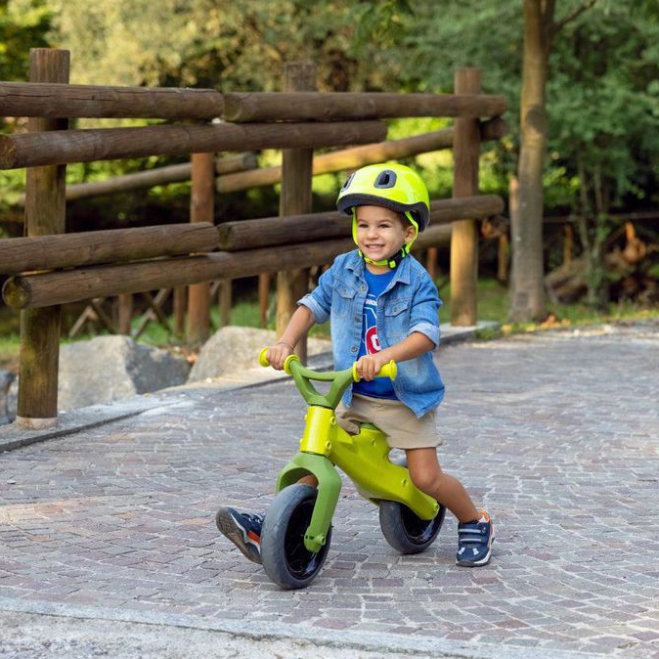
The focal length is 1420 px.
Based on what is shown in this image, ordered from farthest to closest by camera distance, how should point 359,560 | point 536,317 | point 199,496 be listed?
point 536,317 → point 199,496 → point 359,560

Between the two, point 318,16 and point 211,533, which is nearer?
point 211,533

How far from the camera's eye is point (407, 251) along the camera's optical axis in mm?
5002

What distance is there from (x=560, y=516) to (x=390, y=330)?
1.41m

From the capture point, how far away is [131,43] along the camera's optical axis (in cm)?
2007

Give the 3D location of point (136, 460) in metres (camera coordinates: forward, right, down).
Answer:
(6.82, -0.93, 0.63)

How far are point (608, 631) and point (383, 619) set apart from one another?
0.69 m

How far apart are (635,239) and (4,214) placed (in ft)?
31.8

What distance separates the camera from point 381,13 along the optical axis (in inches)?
518

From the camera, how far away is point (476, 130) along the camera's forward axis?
11.3m

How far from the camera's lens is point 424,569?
504 cm

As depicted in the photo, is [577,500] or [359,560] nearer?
[359,560]

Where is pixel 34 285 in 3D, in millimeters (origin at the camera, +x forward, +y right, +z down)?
(7054, -1464, -216)

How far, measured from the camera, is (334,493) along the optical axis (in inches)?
185

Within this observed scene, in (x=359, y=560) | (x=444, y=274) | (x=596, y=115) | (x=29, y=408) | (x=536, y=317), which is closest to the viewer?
(x=359, y=560)

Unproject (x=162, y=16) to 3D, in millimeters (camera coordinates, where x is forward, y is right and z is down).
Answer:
(20427, -2401, -4513)

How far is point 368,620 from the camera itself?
14.4 ft

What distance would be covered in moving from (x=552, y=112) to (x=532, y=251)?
4669mm

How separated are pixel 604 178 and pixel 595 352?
444 inches

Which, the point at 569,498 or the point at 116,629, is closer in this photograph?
the point at 116,629

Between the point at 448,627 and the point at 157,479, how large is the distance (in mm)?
2352

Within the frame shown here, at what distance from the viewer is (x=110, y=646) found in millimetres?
4100

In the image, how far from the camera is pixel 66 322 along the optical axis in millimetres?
21878
